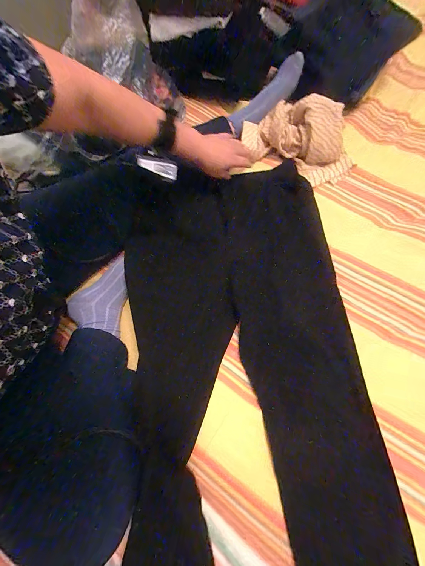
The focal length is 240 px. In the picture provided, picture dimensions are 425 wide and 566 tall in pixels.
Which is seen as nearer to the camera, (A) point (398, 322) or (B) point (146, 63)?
(A) point (398, 322)

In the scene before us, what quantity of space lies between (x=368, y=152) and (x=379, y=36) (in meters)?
0.257

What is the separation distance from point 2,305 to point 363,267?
0.565 m

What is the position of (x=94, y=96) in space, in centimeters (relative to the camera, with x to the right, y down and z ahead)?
(-16.1, -25.4, 32.6)

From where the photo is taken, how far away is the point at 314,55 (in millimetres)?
612

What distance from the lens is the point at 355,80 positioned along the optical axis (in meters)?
0.688

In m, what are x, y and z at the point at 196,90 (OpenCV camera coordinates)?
(-0.045, -0.539, 0.668)

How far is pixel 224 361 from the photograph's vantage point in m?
0.427

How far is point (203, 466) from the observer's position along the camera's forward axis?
1.274ft

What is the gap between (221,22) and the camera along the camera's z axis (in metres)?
0.517

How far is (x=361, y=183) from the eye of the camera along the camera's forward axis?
548 millimetres

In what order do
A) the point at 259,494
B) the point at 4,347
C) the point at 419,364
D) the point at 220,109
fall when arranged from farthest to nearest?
the point at 220,109 > the point at 419,364 > the point at 259,494 > the point at 4,347

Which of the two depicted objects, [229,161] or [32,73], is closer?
[32,73]

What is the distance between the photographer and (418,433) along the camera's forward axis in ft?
1.244

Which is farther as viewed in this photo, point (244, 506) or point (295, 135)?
point (295, 135)

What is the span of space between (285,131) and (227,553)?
0.790 meters

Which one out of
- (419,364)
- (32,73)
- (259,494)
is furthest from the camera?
(419,364)

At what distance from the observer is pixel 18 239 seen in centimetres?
24.5

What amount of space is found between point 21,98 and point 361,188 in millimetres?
608

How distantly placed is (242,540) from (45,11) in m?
0.879

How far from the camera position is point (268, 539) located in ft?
1.166

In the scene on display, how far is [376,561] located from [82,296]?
610 millimetres

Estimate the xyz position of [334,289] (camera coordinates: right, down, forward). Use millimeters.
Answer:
(234, 13, 457)
